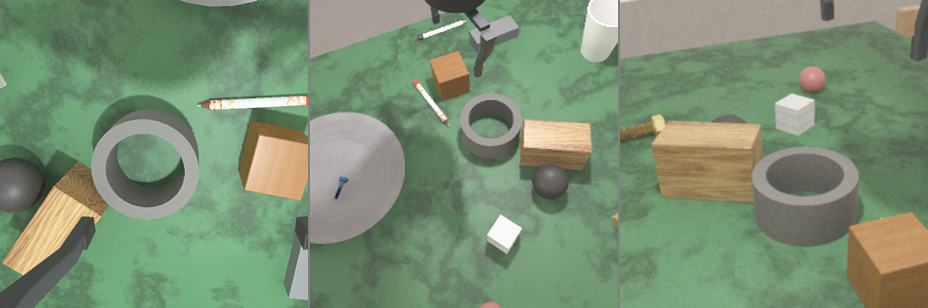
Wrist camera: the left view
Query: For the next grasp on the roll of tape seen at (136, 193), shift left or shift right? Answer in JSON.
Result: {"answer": "left"}
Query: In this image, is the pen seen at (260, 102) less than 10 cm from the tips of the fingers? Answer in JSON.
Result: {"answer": false}
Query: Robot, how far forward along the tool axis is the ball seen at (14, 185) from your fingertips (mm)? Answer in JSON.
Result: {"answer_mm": 138}
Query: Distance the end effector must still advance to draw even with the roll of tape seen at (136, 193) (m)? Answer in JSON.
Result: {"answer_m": 0.164}
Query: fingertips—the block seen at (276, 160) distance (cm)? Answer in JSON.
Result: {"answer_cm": 15.5}
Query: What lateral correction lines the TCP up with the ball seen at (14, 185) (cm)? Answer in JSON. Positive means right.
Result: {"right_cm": -17.5}
